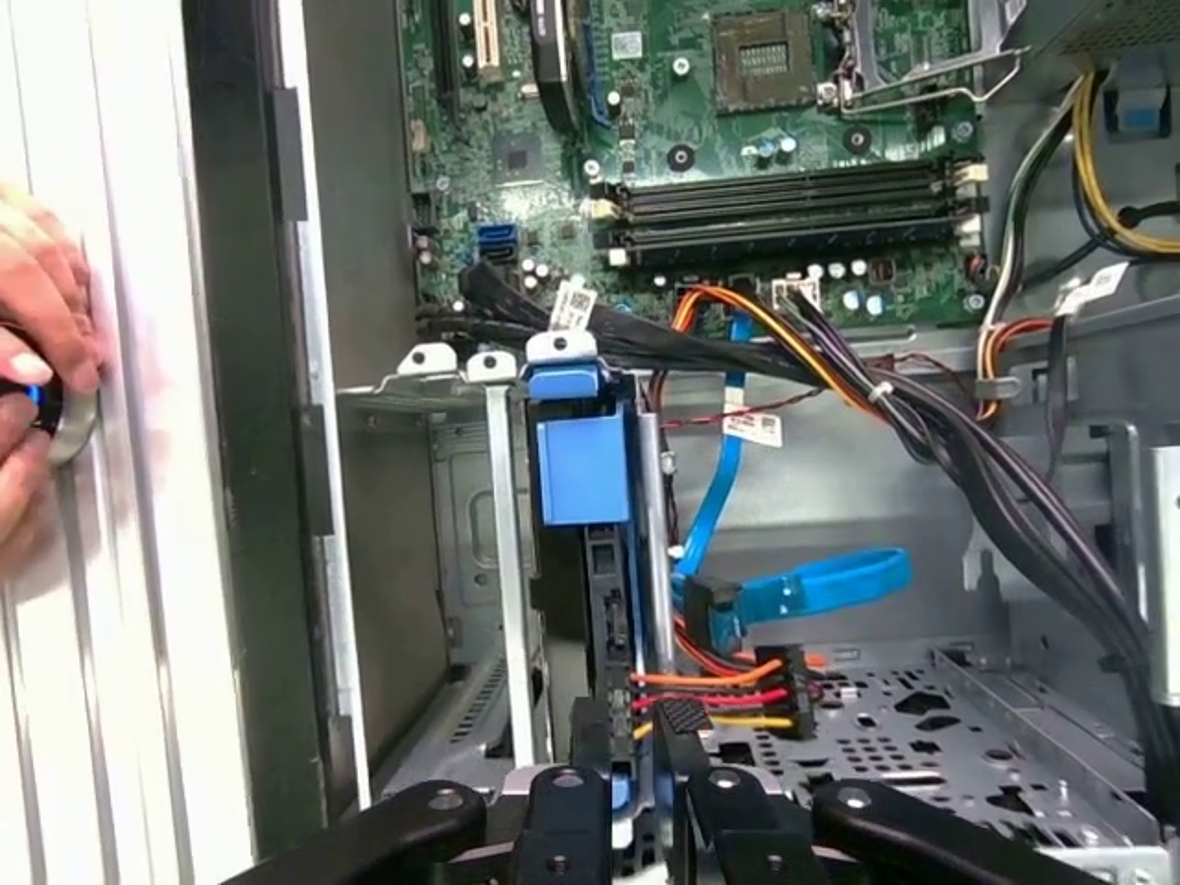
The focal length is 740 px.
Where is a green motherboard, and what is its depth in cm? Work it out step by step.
Pixel: (697, 128)
Opposite edges: (412, 163), (970, 163)
Size in the image = 970 − 412 = 558 px
Actual size ≈ 23.6 cm
Distance = focal length × actual size ÷ size in the image = 740 × 23.6 ÷ 558 = 31.3 cm
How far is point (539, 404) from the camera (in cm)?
18.3
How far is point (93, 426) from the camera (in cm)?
36.1
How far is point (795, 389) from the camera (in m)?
0.275
